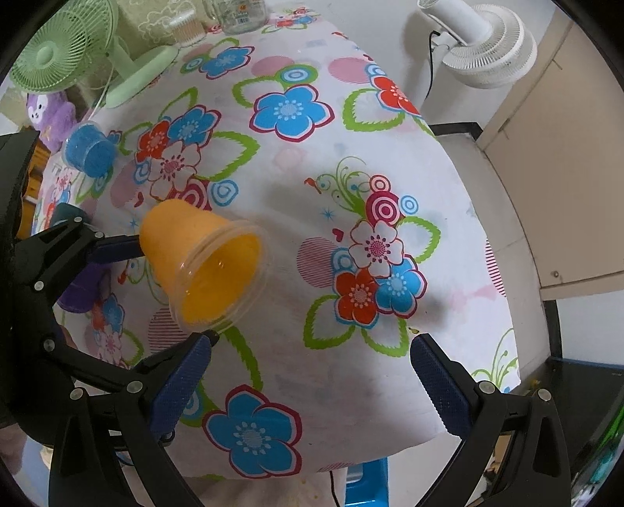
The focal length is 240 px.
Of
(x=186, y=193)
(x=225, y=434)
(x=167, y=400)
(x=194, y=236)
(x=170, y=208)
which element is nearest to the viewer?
(x=167, y=400)

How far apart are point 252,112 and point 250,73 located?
0.085 metres

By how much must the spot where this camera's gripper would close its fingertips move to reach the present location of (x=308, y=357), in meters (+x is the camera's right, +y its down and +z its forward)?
(-0.002, 0.029, 0.035)

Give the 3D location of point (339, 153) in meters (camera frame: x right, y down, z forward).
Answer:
(0.026, -0.097, 0.188)

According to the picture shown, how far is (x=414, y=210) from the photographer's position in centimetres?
17.5

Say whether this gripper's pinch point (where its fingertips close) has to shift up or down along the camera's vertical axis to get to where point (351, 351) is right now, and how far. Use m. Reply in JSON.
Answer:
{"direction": "down", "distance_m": 0.024}

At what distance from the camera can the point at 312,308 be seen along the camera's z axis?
0.170 metres

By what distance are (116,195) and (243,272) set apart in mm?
212

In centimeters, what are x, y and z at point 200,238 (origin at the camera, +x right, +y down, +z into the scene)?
(-5.5, -1.4, 11.2)

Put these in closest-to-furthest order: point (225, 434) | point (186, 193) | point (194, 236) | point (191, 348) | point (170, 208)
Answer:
point (191, 348) → point (194, 236) → point (170, 208) → point (225, 434) → point (186, 193)

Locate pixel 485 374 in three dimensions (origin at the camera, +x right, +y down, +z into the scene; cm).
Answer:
(14.8, 9.1, 14.7)

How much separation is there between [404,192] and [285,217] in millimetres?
99

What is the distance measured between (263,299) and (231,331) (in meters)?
0.036

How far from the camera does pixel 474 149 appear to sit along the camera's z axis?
0.946 meters

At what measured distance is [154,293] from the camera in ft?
0.602

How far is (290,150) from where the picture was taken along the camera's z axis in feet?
0.632

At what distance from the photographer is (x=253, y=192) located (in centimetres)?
18.9

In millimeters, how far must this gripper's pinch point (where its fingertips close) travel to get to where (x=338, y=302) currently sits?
45

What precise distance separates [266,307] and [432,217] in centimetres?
14.8

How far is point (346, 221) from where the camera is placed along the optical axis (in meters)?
0.178

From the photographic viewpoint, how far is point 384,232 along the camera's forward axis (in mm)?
174

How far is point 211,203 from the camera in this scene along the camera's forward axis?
191 millimetres

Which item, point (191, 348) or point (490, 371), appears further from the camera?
point (490, 371)

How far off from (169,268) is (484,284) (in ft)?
0.735

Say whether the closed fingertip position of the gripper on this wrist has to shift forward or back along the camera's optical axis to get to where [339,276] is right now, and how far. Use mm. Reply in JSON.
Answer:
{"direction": "forward", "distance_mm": 42}

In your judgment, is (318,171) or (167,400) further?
(318,171)
